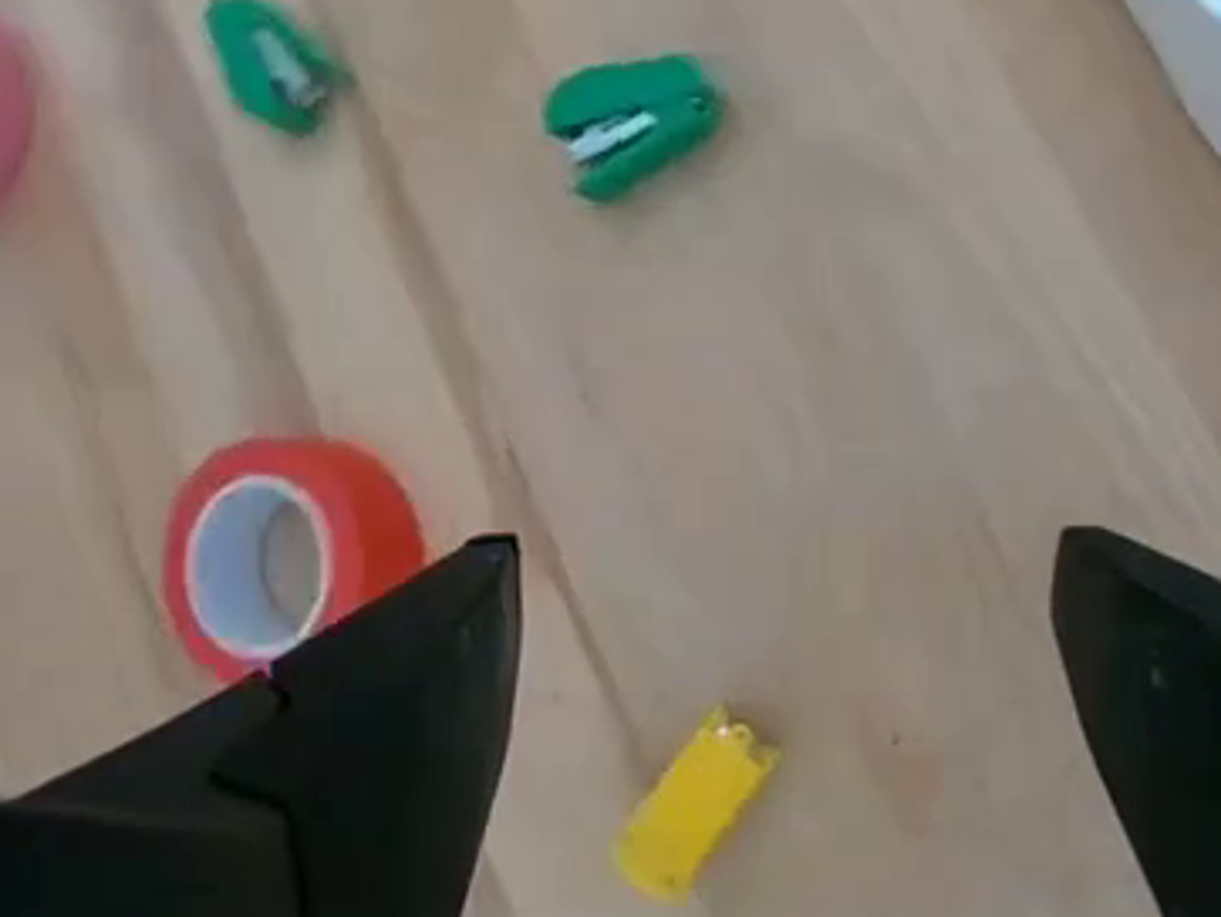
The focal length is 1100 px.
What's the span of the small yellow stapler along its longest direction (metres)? 0.040
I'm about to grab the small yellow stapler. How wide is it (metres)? 0.017
